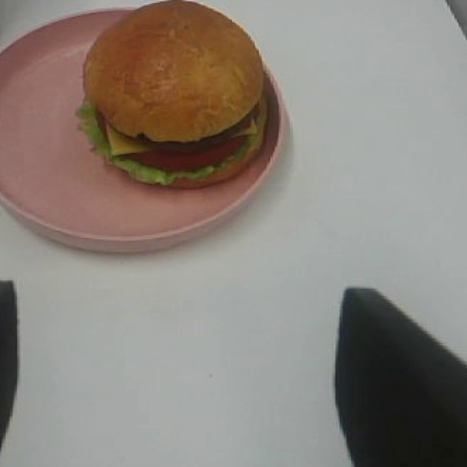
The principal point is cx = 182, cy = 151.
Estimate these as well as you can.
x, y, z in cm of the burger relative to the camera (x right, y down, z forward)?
(-0.5, -2.4, 39.1)
